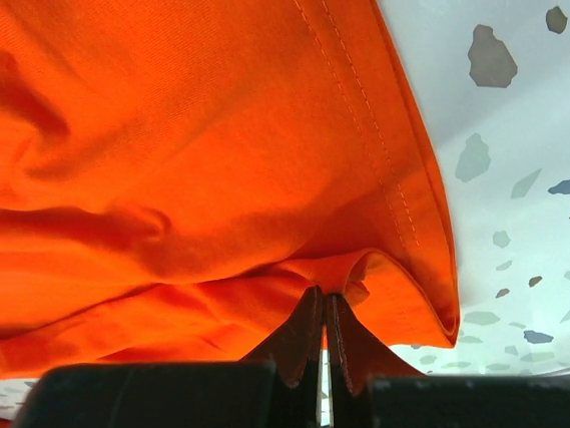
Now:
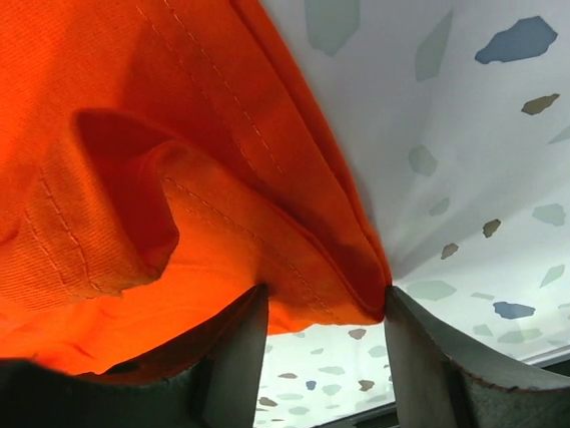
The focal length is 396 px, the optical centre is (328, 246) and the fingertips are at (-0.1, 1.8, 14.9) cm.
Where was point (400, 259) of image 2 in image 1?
[467, 295]
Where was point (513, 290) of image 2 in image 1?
[540, 322]
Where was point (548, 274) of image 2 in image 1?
[567, 314]
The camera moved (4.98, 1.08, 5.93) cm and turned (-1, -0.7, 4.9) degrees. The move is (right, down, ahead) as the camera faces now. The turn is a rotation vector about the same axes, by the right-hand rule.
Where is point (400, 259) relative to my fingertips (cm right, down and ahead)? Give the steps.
Match in image 1: (467, 295)
Lens distortion: small
Corrected for the turn = (467, 295) rotated by (1, 0.7, -4.9) degrees = (476, 276)
Parallax in x = 476 − 400 = 76 px
Pixels from centre = 476 − 328 = 148 px
Depth = (focal length × move right − pixels from centre × move ahead) / parallax = (396 × 4.98 − 148 × 5.93) / 76 = (1972.08 − 877.64) / 76 = 1094.44 / 76 = 14.4 cm
Right of the camera = (x − centre x) × depth / focal length = (400 − 328) × 14.4 / 396 = 2.6 cm
Down from the camera = (y − centre y) × depth / focal length = (259 − 246) × 14.4 / 396 = 0.5 cm
From the fingertips = (right, down, depth) − fingertips = (2.6, 0.5, 14.4) − (-0.1, 1.8, 14.9) = (2.7, -1.3, -0.5) cm
Between the fingers? maybe
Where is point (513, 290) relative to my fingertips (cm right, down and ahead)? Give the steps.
Match in image 1: (540, 322)
Lens distortion: small, but there's too little parallax to triangulate reliably
Estimated depth ≈ 15.8 cm
Right of the camera = (x − centre x) × depth / focal length = (513 − 328) × 15.8 / 396 = 7.4 cm
Down from the camera = (y − centre y) × depth / focal length = (290 − 246) × 15.8 / 396 = 1.8 cm
From the fingertips = (right, down, depth) − fingertips = (7.4, 1.8, 15.8) − (-0.1, 1.8, 14.9) = (7.5, 0.0, 0.9) cm
Between the fingers? no
